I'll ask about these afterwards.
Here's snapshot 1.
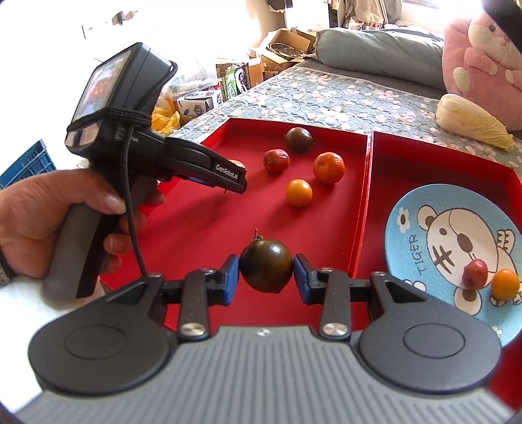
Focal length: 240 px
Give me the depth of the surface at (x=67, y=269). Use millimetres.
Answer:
about 119 mm
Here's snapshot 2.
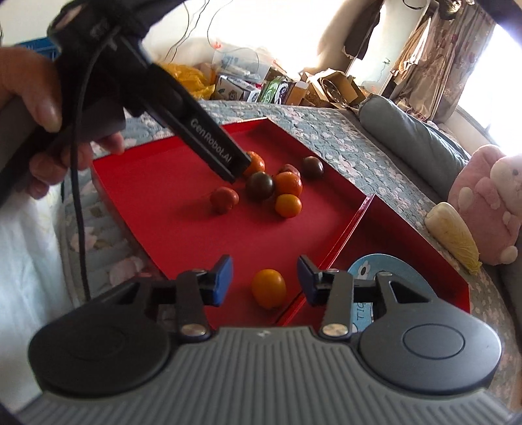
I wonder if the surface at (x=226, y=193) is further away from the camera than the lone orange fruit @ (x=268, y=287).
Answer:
yep
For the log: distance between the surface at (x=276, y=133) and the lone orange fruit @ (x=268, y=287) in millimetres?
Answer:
about 308 mm
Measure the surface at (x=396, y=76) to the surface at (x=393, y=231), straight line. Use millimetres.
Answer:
about 1975 mm
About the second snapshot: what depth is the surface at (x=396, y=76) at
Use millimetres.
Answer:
about 1654 mm
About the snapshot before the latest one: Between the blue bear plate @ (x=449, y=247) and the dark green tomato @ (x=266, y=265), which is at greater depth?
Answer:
the blue bear plate
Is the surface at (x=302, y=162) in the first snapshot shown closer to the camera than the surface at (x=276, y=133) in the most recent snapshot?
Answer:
yep
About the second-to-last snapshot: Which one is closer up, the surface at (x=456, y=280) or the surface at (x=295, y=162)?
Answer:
the surface at (x=456, y=280)
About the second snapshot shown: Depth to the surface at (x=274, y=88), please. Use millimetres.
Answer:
about 1455 mm
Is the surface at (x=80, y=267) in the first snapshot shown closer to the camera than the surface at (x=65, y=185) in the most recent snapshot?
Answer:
yep
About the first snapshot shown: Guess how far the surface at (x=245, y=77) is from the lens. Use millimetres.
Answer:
about 1475 mm
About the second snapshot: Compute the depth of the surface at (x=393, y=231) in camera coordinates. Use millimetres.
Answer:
about 324 mm
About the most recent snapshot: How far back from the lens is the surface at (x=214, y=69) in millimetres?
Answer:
about 1152 mm
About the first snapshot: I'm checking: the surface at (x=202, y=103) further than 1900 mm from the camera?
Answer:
nope
